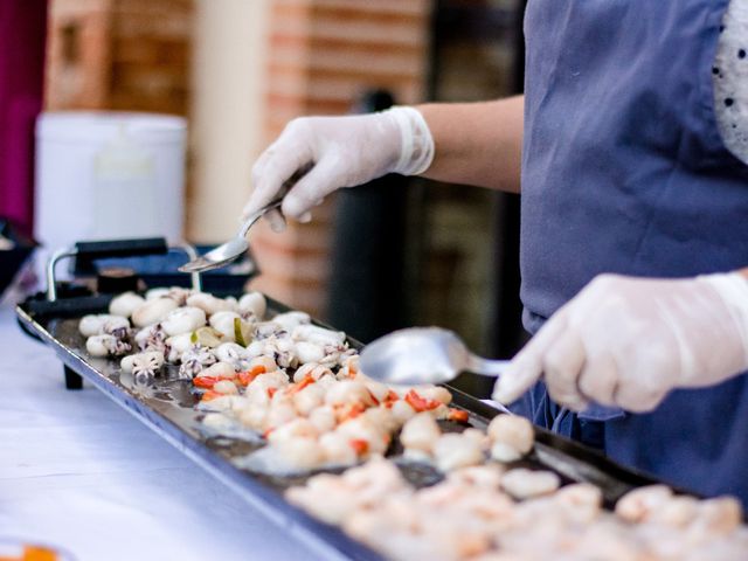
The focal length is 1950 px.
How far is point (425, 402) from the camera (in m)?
1.777
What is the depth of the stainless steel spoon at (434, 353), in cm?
166.1
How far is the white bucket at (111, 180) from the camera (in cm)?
249.4
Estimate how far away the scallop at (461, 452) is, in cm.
166.0
